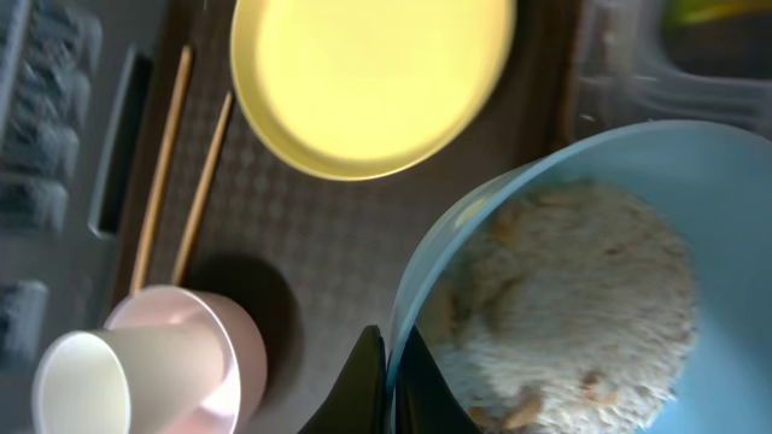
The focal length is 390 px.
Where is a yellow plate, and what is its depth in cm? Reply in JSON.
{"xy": [366, 74], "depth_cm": 26.4}
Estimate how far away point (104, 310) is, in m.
0.319
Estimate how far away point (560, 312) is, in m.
0.124
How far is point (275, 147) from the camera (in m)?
0.267
